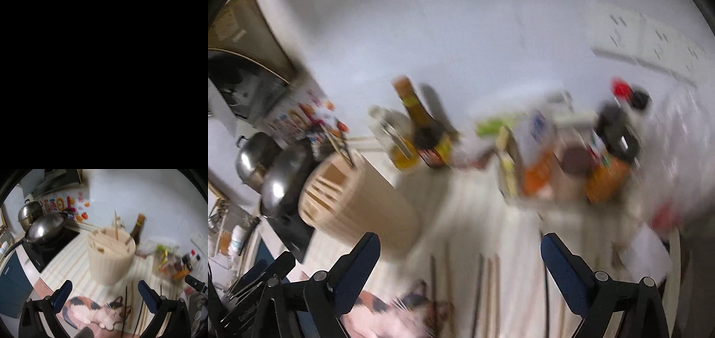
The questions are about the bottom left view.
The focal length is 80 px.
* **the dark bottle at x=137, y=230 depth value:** 0.362 meters
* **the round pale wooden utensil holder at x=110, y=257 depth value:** 0.189 meters
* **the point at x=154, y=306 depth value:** 0.058 meters
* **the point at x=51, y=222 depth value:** 0.383 meters
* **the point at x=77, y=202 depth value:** 0.447 meters
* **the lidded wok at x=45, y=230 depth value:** 0.352 meters
